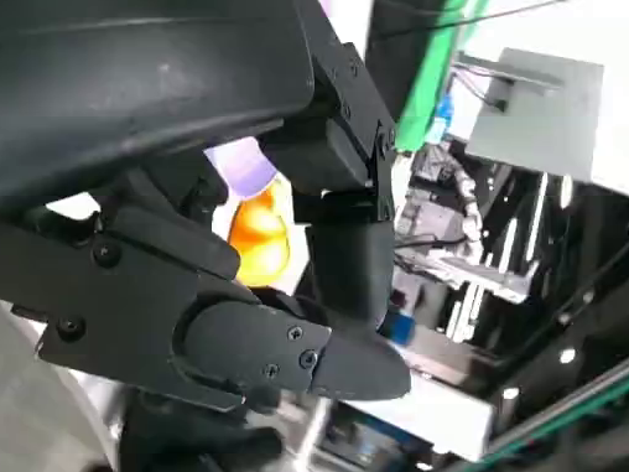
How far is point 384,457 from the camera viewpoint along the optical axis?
5.633 m

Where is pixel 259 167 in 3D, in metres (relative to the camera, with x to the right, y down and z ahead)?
(-0.045, -0.056, 0.402)

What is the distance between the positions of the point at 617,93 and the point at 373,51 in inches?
67.81

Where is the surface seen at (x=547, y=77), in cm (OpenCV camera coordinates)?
(73.0, -49.8, 150.6)

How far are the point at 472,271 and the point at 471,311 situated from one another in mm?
3164

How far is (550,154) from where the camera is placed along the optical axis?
1395 mm

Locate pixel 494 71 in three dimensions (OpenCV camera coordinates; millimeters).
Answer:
(569, -523, 1528)

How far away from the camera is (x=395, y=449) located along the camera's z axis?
18.425ft

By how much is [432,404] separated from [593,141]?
8.753 ft

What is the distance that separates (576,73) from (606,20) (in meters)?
0.624

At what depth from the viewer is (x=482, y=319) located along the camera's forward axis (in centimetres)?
569.3

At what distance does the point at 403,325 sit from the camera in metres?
5.736

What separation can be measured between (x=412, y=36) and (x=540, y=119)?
0.754 meters

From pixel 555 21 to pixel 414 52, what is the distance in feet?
4.710

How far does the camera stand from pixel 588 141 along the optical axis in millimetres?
1387

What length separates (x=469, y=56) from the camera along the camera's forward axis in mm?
1534

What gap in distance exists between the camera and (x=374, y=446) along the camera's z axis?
18.428 ft

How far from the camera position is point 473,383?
5.581 meters
